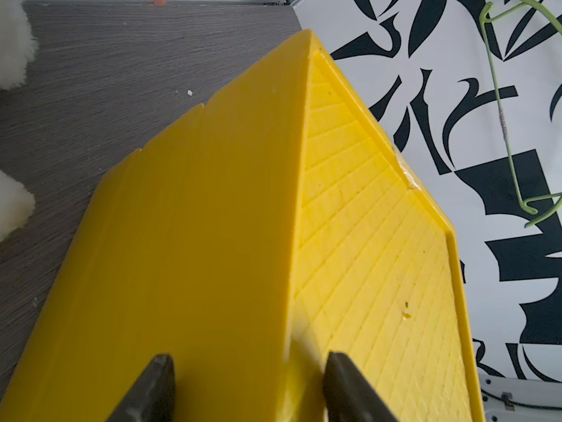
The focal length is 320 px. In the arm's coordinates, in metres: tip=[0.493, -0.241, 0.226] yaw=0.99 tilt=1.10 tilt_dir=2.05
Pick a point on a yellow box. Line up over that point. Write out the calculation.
Yellow box: at (262, 248)
Where the gripper would land: (244, 373)
Gap right in the picture ≈ -0.002 m
Gap up in the picture ≈ 0.034 m
Picture right, in the arm's axes = (cos(yaw), sin(yaw)) = (cos(0.99), sin(0.99)) = (0.549, 0.836)
Picture up, in the arm's axes = (-sin(yaw), cos(yaw)) = (-0.836, 0.549)
Move = gap right × picture right + gap up × picture up = -0.002 × (0.549, 0.836) + 0.034 × (-0.836, 0.549) = (-0.030, 0.017) m
Goal = tip + move = (0.493, -0.241) + (-0.030, 0.017) = (0.463, -0.224) m
Length of the move = √((-0.030)² + 0.017²) = 0.034 m
Already lined up (within 0.02 m)? 0.034 ≥ 0.02, so no
